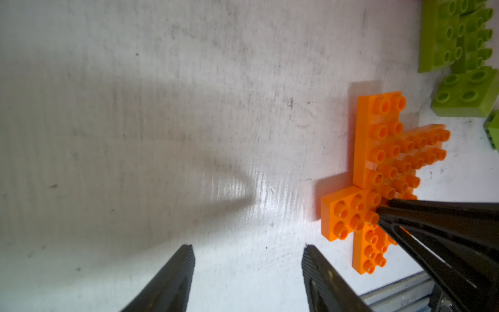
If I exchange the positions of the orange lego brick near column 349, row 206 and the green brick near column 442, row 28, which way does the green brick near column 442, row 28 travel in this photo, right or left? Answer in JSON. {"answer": "left"}
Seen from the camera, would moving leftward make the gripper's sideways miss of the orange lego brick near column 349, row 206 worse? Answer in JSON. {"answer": "yes"}
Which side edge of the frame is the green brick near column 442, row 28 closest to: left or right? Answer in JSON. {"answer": "right"}
